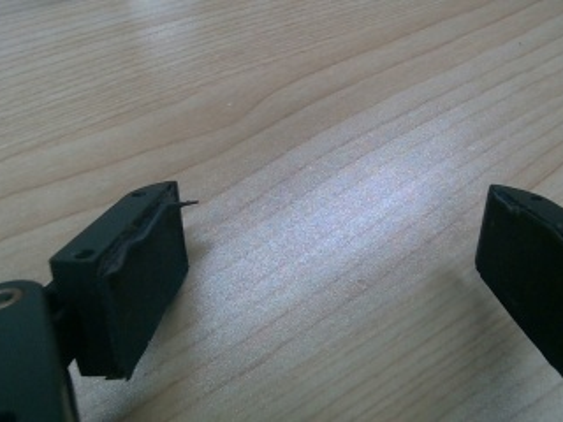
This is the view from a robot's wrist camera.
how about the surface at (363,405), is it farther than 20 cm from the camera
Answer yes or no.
No
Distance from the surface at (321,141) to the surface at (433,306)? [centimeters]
6.1 cm
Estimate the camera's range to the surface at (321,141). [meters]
0.124 m
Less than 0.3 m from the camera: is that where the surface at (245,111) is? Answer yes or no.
Yes
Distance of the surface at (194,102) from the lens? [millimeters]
128 mm
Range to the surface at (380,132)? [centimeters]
12.6 cm
